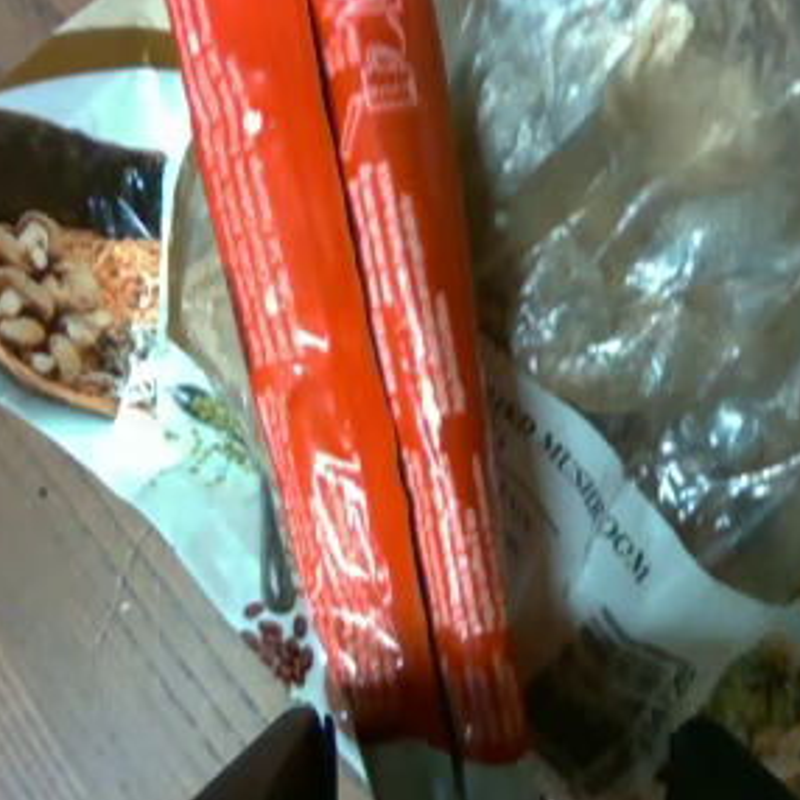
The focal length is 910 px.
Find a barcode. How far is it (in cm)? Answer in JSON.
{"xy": [602, 697], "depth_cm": 9.7}
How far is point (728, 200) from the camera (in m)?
0.090
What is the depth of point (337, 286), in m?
0.082
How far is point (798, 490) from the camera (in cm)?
9.1
